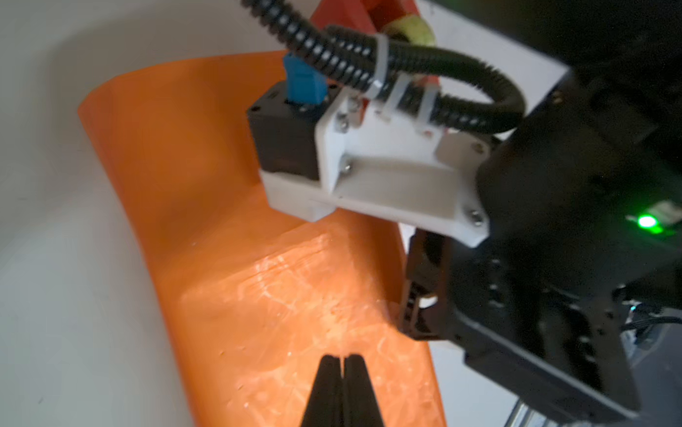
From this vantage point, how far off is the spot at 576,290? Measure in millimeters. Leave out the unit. 109
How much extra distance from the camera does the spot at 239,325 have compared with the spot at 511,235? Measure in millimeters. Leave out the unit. 51
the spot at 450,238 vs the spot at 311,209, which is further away spot at 311,209
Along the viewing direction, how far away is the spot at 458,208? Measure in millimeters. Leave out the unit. 113
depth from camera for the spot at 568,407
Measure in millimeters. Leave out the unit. 106
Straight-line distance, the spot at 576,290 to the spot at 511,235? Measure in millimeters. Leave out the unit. 26
